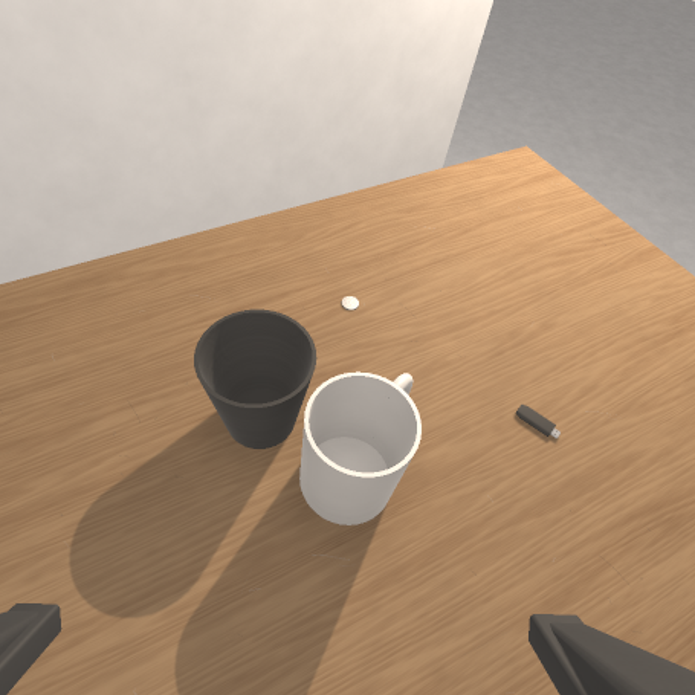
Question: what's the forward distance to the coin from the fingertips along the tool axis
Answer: 0.414 m.

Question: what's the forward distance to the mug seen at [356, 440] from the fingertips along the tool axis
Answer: 0.302 m.

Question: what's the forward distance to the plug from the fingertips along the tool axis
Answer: 0.330 m.

